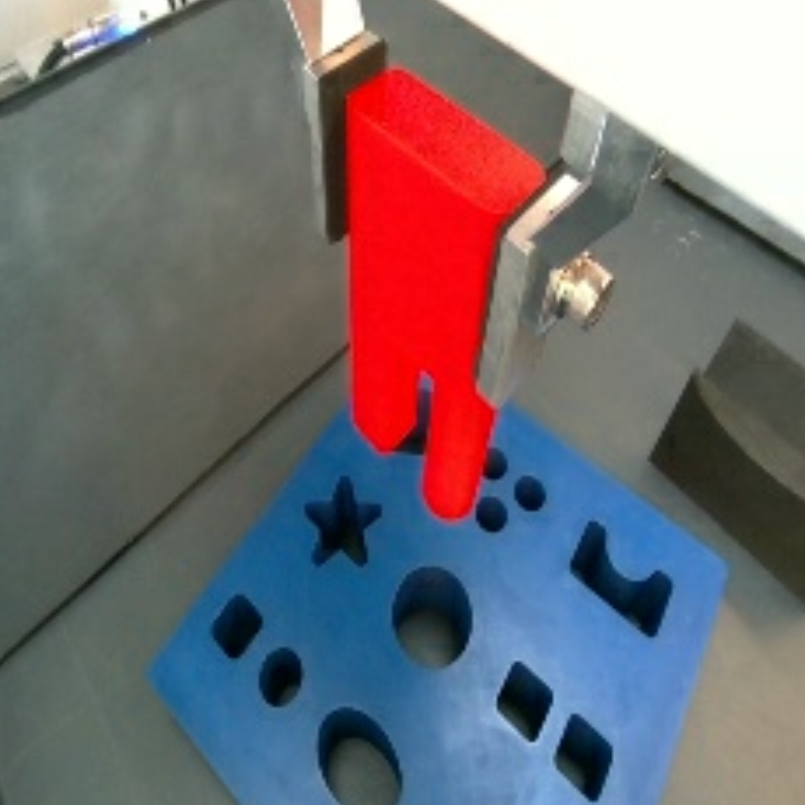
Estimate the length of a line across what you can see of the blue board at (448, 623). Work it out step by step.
Physical span ~ 28.5 cm
Endpoints: (183, 623), (712, 623)
Span in pixels = 712 - 183 = 529 px
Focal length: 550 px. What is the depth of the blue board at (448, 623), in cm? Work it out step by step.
Distance from the camera = focal length * physical span / span in pixels = 550 * 28.5 / 529 = 29.6 cm
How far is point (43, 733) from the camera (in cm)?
31.8
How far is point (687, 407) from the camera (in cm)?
35.1
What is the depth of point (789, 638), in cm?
33.6
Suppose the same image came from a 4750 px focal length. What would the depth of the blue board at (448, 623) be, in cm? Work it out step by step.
Distance from the camera = focal length * physical span / span in pixels = 4750 * 28.5 / 529 = 255.9 cm
